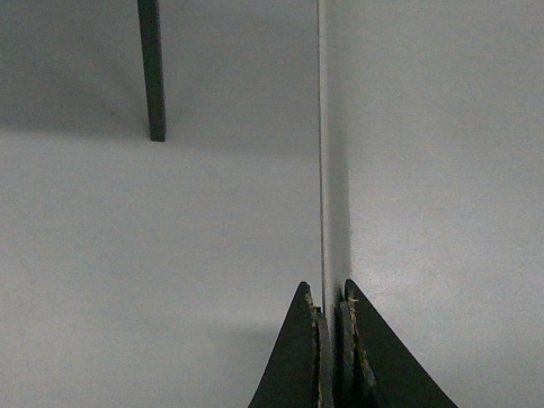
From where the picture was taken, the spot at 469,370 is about 0.103 m away.
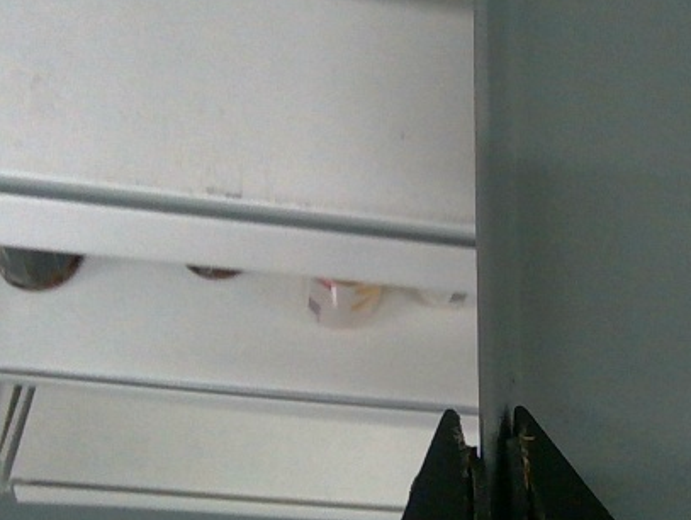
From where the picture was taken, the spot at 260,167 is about 0.297 m away.
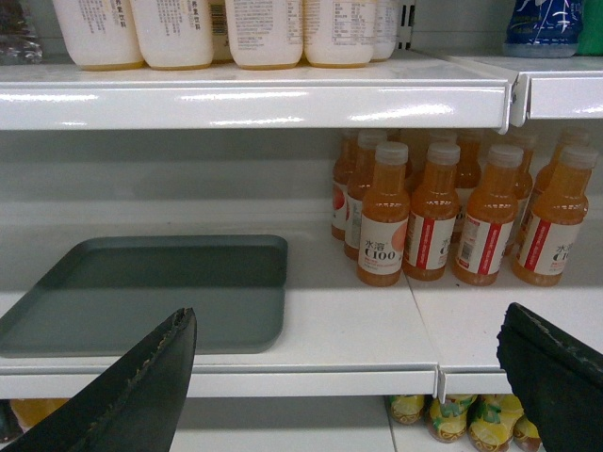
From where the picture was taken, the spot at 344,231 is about 0.619 m away.
